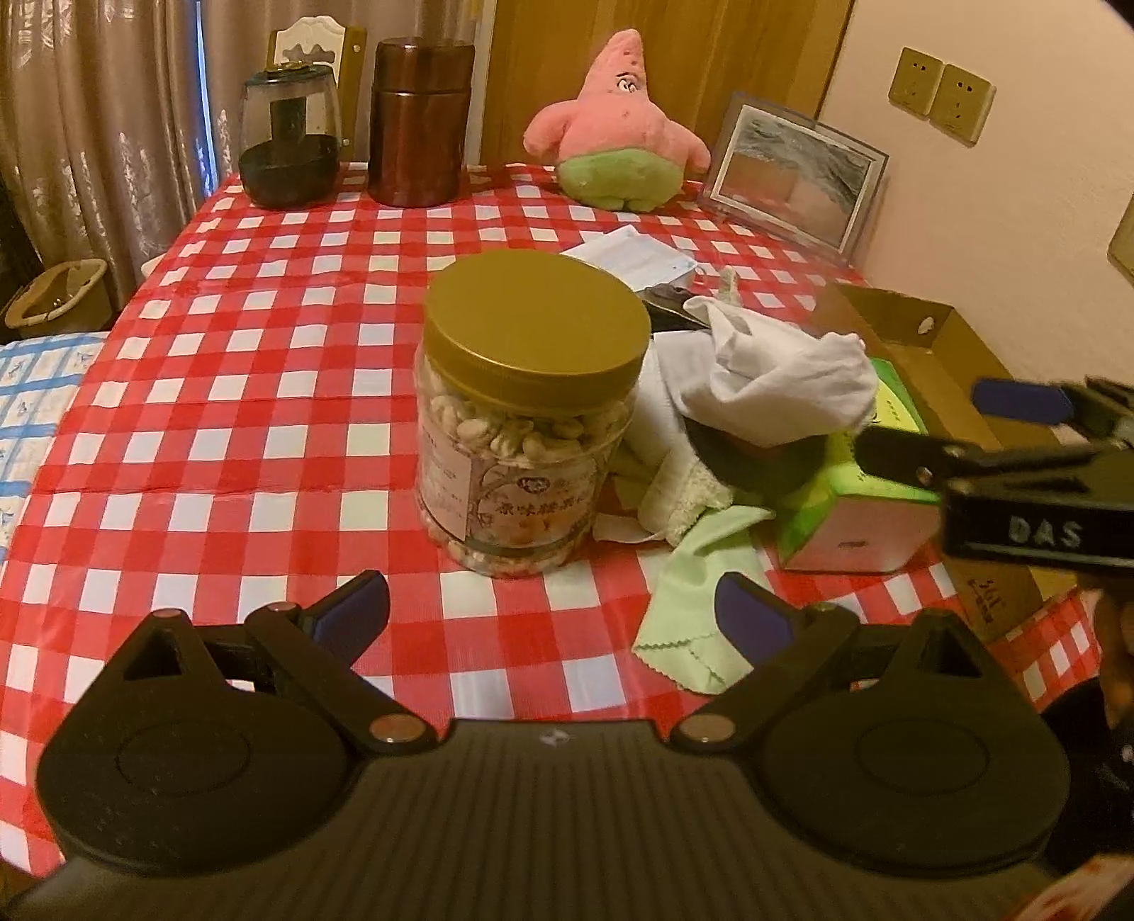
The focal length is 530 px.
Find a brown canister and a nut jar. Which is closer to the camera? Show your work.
Brown canister: pixel (423, 81), depth ~ 44.5 cm
Nut jar: pixel (533, 343), depth ~ 19.1 cm
Comparison: 19.1 < 44.5
Closer: nut jar
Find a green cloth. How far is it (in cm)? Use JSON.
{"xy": [679, 641], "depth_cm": 25.0}
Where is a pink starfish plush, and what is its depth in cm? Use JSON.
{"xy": [620, 154], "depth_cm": 52.6}
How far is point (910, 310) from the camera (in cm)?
46.3
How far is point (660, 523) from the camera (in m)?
0.276
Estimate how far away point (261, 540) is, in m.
0.261
